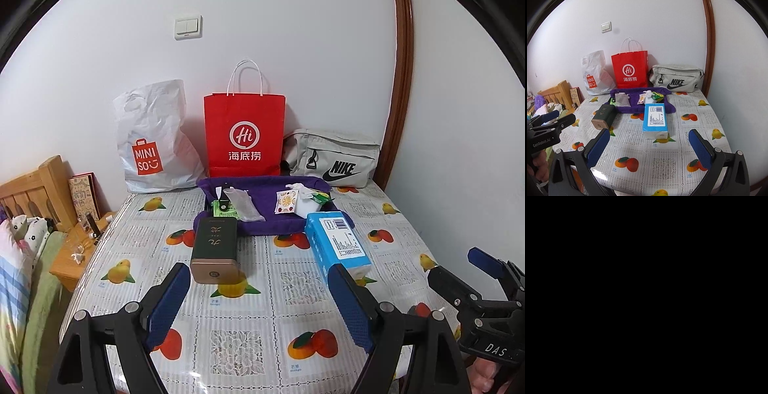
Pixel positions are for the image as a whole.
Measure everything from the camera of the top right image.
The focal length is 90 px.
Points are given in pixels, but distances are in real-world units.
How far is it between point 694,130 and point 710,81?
0.75 m

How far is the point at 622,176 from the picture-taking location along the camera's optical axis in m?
0.22

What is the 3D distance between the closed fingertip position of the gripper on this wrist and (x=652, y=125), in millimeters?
204

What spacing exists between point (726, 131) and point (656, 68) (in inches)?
25.51

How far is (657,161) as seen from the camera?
0.27 metres

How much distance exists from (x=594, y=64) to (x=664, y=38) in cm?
52.1

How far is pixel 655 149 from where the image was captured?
0.30 m

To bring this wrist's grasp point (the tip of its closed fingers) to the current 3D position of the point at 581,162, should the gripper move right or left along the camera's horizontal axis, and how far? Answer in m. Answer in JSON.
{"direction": "left", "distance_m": 0.056}

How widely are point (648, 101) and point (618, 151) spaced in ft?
0.92

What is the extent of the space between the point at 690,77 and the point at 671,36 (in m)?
0.34

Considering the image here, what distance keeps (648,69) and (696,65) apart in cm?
39.4

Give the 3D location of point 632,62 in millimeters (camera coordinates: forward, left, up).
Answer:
(551, 113, 260)

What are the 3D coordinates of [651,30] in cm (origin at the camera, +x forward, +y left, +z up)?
(52.0, -1.5, 52.4)

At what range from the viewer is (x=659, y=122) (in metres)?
0.34

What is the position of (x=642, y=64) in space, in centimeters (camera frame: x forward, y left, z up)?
(55.5, 4.6, 24.7)

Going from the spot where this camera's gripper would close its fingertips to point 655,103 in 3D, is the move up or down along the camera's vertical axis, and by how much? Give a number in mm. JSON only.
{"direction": "up", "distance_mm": 30}

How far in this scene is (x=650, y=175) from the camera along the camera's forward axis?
0.743ft

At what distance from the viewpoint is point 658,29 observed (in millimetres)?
516

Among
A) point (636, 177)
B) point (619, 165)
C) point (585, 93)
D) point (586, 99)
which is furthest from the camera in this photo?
point (585, 93)

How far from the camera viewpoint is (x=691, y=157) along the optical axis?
0.857 feet

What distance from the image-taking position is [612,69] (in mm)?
700

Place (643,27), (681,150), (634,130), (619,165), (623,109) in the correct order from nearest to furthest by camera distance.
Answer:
1. (619,165)
2. (681,150)
3. (634,130)
4. (623,109)
5. (643,27)

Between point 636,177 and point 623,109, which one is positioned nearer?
point 636,177

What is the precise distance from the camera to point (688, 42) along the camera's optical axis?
552 millimetres

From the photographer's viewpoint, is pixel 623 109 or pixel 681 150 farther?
pixel 623 109

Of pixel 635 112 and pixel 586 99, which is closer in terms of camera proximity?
pixel 635 112

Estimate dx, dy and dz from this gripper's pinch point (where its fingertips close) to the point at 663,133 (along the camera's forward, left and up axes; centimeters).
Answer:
(18.6, -4.7, -7.1)
